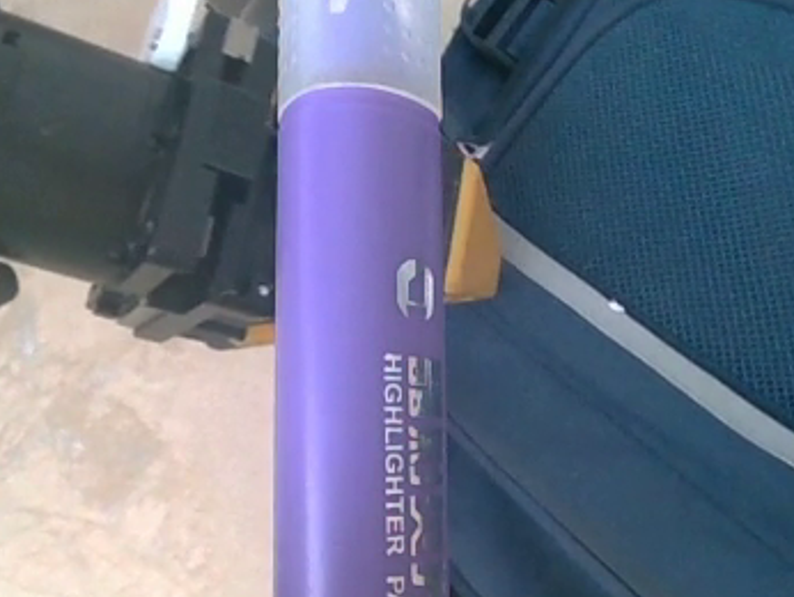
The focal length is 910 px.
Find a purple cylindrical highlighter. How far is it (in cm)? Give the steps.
Pixel: (359, 476)
Opposite edges: (276, 338), (443, 336)
Apparent size = sqrt((443 - 276)^2 + (338 - 336)^2) = 167 px
Actual size: about 1.4 cm
Depth = focal length * actual size / apparent size = 910 * 1.4 / 167 = 7.6 cm
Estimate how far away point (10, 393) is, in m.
0.417
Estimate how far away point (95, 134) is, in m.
0.195
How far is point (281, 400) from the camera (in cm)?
7.6
